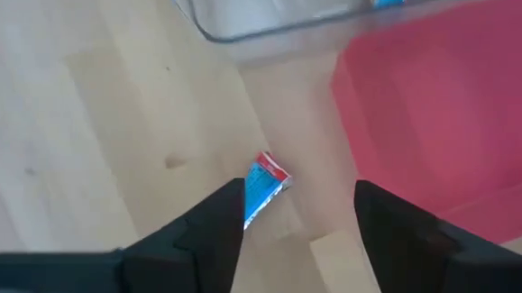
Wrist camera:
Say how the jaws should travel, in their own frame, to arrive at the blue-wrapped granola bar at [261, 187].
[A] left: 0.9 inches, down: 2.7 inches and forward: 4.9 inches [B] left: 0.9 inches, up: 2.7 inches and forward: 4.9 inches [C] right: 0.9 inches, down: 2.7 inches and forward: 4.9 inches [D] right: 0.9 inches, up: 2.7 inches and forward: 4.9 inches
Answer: [A] left: 0.9 inches, down: 2.7 inches and forward: 4.9 inches
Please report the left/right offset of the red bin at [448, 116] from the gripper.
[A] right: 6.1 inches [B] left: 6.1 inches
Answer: [A] right: 6.1 inches
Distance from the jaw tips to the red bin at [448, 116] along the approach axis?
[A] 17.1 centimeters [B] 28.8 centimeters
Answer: [A] 17.1 centimeters
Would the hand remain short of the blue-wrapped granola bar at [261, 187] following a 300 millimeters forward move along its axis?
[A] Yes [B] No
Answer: [B] No
